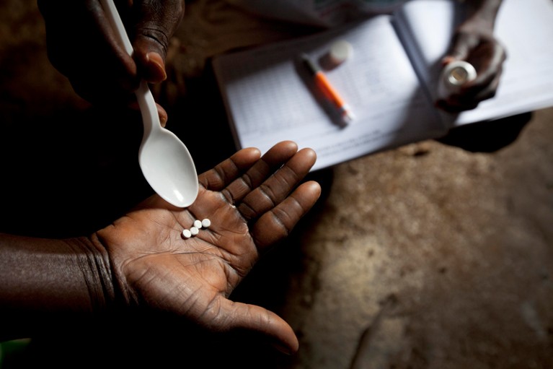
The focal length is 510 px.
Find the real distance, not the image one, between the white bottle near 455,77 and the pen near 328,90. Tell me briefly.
Approximately 6.6 in.
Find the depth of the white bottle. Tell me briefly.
Looks like 26.4 in.
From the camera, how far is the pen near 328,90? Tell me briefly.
Around 27.5 in.
